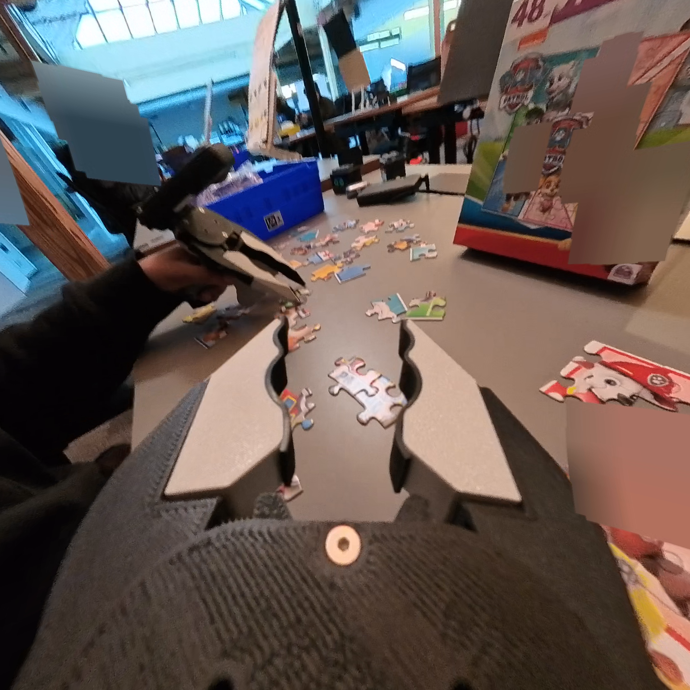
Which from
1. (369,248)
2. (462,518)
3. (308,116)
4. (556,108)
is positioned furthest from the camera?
(308,116)

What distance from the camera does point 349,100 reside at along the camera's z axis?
3.43 m

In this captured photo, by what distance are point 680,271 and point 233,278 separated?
43.3cm

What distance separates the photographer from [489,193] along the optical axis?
310 mm

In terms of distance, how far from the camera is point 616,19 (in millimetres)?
209

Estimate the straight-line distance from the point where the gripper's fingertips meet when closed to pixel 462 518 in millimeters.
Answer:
107

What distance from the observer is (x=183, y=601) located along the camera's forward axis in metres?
0.04

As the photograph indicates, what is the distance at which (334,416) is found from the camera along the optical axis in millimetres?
225

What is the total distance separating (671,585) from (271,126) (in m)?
1.37

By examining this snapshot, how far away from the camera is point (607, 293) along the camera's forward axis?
250 millimetres

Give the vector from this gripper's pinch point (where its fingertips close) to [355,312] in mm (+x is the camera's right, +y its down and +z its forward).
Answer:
(12, -22, 175)

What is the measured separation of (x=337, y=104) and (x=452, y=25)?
7.544 feet

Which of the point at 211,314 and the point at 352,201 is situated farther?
the point at 352,201

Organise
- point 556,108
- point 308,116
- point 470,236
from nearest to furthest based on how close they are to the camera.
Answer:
1. point 556,108
2. point 470,236
3. point 308,116

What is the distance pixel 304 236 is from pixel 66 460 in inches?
19.88

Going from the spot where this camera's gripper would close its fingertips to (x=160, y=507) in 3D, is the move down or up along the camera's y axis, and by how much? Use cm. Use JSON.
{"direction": "down", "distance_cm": 4.7}

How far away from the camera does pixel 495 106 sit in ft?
0.95

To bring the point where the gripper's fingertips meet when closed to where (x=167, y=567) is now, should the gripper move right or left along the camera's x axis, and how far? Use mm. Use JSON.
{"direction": "left", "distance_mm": 29}

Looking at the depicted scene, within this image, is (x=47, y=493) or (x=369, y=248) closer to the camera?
(x=47, y=493)

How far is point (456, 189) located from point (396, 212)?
0.13 meters

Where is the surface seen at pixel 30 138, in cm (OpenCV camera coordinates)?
(-471.4, -309.7, 434.3)

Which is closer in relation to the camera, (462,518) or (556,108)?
(462,518)

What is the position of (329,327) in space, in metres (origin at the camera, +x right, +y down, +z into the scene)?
(-0.017, -0.019, 0.318)

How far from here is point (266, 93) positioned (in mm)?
1076

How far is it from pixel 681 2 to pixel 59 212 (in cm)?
210.9

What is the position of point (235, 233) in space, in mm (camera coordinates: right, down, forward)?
(-138, -141, 365)

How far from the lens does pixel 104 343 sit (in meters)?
0.34
